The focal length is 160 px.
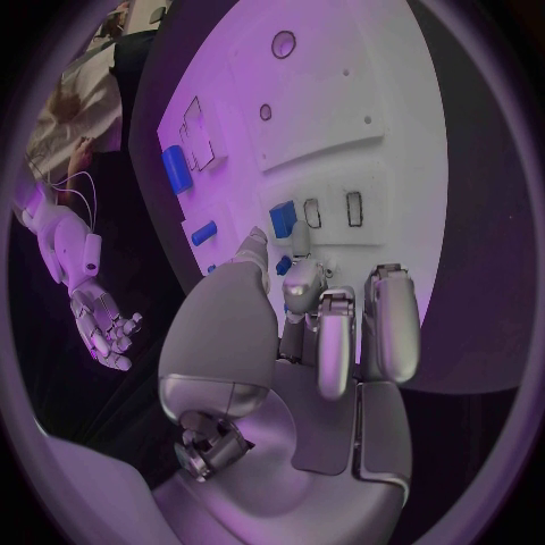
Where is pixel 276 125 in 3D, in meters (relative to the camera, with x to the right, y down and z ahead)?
(0.002, -0.102, 0.112)

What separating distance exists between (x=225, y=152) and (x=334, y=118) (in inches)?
4.86

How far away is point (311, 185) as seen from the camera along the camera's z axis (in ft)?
0.401

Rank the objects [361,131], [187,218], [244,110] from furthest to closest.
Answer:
[187,218] → [244,110] → [361,131]

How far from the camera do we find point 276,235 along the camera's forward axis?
0.138 metres

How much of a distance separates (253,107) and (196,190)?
0.148 metres

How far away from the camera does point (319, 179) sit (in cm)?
11.6

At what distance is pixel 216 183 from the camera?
0.189 metres

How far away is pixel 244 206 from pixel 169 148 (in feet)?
0.493

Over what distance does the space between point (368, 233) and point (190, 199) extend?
26.6cm

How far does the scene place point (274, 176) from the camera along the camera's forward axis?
0.467 ft

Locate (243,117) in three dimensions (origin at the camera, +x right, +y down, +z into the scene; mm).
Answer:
(-32, -128, 128)

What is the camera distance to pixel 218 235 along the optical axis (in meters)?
0.217

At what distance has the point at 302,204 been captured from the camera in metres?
0.135

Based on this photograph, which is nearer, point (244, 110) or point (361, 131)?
point (361, 131)

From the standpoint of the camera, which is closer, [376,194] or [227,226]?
[376,194]

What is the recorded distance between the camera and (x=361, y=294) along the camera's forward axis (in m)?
0.147

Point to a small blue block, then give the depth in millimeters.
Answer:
(282, 219), 128 millimeters
